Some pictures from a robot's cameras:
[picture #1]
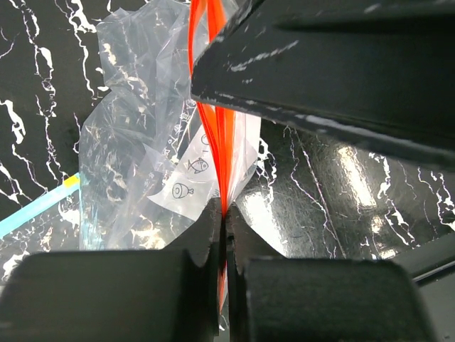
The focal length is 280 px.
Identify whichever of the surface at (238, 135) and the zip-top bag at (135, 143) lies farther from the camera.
zip-top bag at (135, 143)
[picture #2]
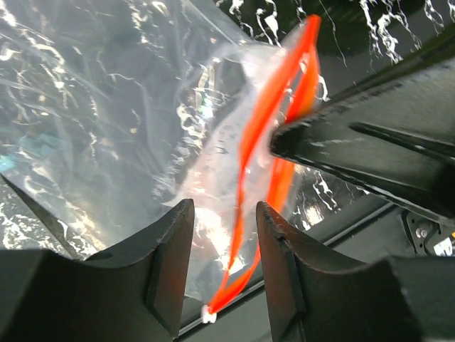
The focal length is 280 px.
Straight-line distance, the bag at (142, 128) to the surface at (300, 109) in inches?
8.6
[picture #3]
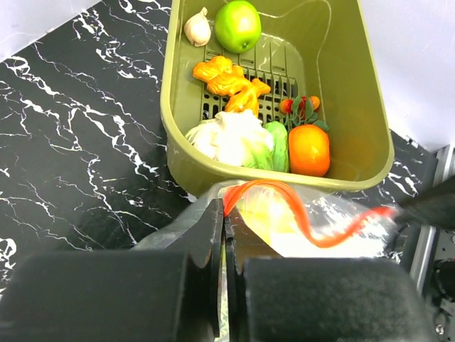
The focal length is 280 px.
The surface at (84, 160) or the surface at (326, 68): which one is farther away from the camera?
surface at (326, 68)
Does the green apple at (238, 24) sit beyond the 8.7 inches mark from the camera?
yes
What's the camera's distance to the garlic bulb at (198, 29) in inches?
18.1
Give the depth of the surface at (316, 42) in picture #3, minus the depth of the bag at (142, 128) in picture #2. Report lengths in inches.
8.2
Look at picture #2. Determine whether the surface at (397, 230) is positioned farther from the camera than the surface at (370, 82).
yes
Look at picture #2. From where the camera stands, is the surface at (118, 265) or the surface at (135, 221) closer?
surface at (118, 265)
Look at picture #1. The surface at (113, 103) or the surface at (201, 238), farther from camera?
surface at (113, 103)
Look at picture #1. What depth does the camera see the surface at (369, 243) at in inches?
12.5
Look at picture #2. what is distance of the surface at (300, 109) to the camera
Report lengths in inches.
4.7
